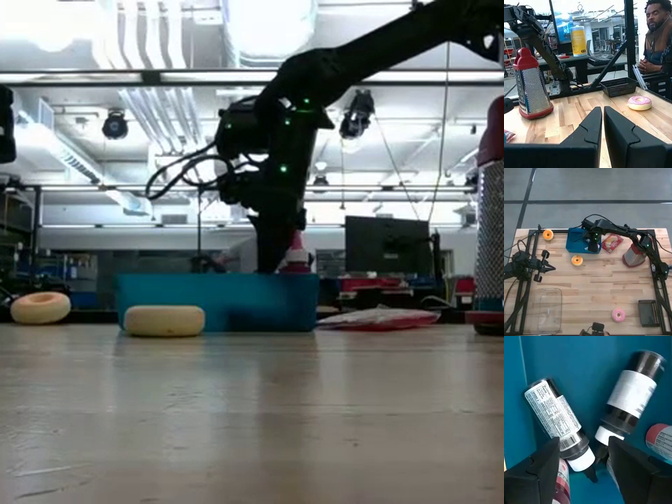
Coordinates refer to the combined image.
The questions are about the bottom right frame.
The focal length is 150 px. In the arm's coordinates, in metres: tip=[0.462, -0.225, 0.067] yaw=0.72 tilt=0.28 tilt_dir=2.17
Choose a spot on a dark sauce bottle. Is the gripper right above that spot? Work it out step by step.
Dark sauce bottle: pixel (560, 425)
Going straight down, the gripper lands at: (582, 435)
Gap right in the image ≈ -0.020 m
Gap up in the image ≈ 0.010 m
Image right, in the arm's axes = (cos(yaw), sin(yaw)) = (cos(0.72), sin(0.72)) = (0.752, 0.659)
Image up, in the arm's axes = (-sin(yaw), cos(yaw)) = (-0.659, 0.752)
Move = gap right · image right + gap up · image up = -0.020 · (0.752, 0.659) + 0.010 · (-0.659, 0.752) = (-0.022, -0.006) m
Target = tip + move = (0.462, -0.225) + (-0.022, -0.006) = (0.440, -0.231) m
Length of the move = √((-0.022)² + (-0.006)²) = 0.023 m
Lined up (within 0.02 m)? 0.023 ≥ 0.02, so no
